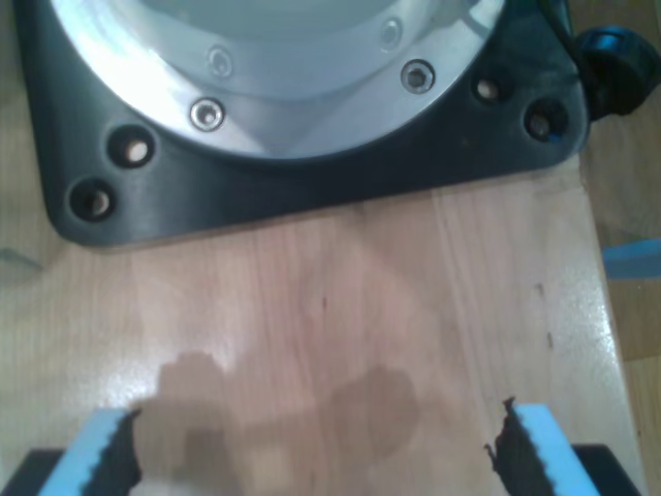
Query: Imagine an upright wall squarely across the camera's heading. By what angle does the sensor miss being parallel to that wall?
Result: 88 deg
